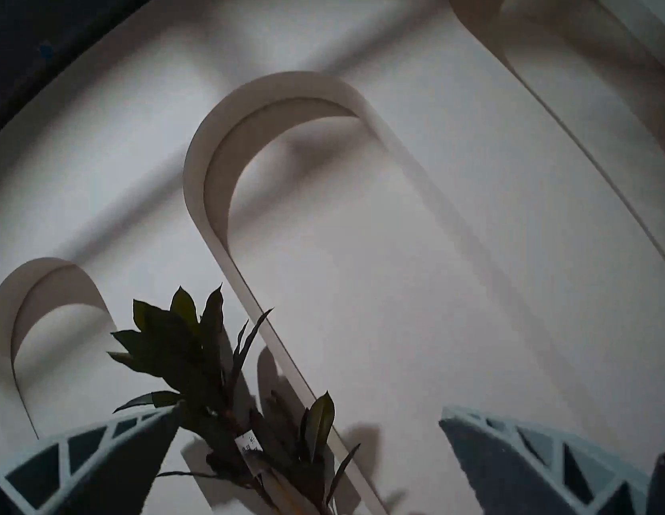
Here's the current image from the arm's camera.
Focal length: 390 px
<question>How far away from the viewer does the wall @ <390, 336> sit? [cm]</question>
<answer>~146.7 cm.</answer>
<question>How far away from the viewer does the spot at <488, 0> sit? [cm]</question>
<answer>~173.5 cm.</answer>
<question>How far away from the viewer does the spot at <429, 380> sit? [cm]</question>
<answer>~140.9 cm.</answer>
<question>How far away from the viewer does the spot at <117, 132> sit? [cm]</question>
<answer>~164.0 cm.</answer>
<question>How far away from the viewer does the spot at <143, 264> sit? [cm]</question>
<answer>~147.8 cm.</answer>
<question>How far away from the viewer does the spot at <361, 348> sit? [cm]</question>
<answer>~147.5 cm.</answer>
